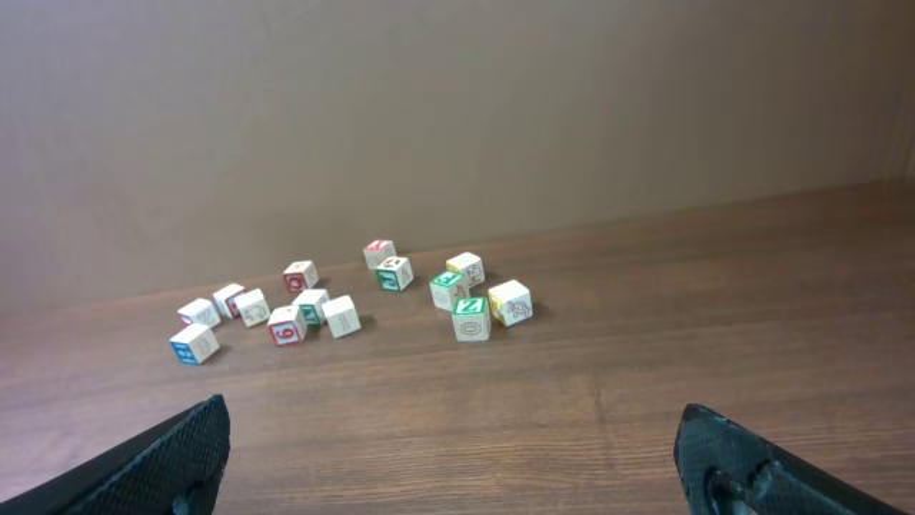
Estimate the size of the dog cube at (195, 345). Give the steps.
True span ≈ 4.0 cm
Endpoints: (186, 328), (203, 361)
Span in the image = sqrt((203 - 186)^2 + (361 - 328)^2) = 37 px
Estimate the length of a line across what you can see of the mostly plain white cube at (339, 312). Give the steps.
True span ≈ 3.7 cm
Endpoints: (335, 300), (348, 333)
Span in the image = sqrt((348 - 335)^2 + (333 - 300)^2) = 35 px
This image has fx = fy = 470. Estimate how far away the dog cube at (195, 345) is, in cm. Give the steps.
Distance from the camera = focal length * true span / span in the image = 470 * 4.0 / 37 = 50.8 cm
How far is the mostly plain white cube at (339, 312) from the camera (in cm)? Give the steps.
Distance from the camera = focal length * true span / span in the image = 470 * 3.7 / 35 = 49.7 cm
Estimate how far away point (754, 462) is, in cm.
7.1
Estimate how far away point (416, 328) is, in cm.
47.1
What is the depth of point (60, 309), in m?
0.703
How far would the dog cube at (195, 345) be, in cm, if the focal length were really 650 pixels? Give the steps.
Distance from the camera = focal length * true span / span in the image = 650 * 4.0 / 37 = 70.3 cm
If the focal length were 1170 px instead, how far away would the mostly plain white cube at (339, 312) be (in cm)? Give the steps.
Distance from the camera = focal length * true span / span in the image = 1170 * 3.7 / 35 = 123.7 cm
